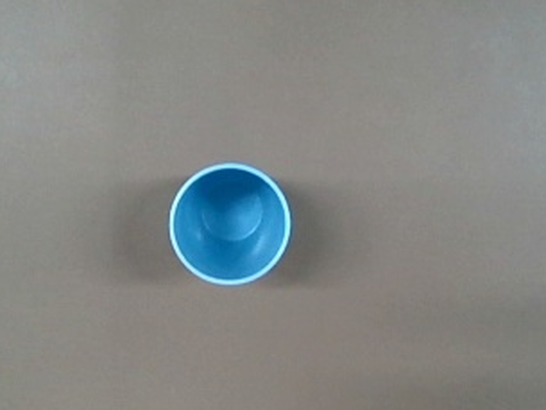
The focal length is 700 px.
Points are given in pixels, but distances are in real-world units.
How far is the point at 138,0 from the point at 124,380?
0.300 m

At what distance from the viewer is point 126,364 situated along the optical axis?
55.3 cm

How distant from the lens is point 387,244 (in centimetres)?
55.5

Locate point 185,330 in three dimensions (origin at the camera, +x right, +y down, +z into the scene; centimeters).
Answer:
(-7.1, 10.1, 55.3)

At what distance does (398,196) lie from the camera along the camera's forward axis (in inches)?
21.74

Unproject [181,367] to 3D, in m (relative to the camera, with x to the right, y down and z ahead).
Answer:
(-0.074, 0.133, 0.555)

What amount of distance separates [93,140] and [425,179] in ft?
0.857

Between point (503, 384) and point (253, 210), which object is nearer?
point (253, 210)

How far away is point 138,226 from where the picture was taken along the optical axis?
0.546 metres

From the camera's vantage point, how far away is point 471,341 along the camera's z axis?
56.3 centimetres

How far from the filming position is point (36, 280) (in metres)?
0.545

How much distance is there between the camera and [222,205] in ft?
1.738

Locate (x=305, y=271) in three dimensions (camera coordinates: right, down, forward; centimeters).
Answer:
(2.5, 5.3, 55.4)

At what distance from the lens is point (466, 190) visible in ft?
1.817

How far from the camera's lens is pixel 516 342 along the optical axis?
22.23 inches

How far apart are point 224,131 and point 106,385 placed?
0.744ft

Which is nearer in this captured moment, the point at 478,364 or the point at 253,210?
the point at 253,210

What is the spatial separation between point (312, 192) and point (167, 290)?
0.139m

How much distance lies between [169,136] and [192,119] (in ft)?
0.075

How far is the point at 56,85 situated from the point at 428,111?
28.9 cm
